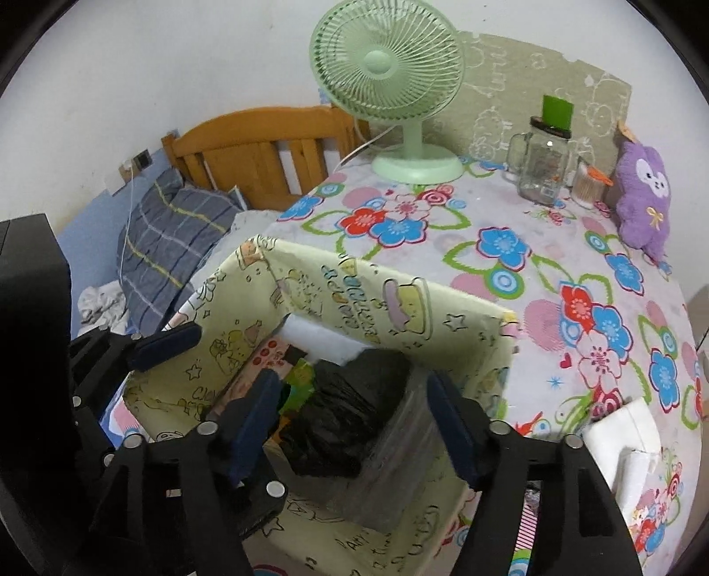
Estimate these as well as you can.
Checking: how far is the surface at <194, 384> from my camera right now, in meters? Digits only.
0.175
Is the surface at <143, 326> more remote from the camera than the surface at <330, 206>? True or false?
True
How far is the surface at <345, 73> from the surface at <506, 510>, in meters? Digits only.
0.427
The surface at <526, 220> — depth, in meters? Digits only.
0.329
camera to the surface at <506, 510> distance pls
In meters, please. Digits only.
0.041
Tell me how far into the scene the surface at <345, 73> sits, measured from the camera. In meters, please. Digits only.
0.270
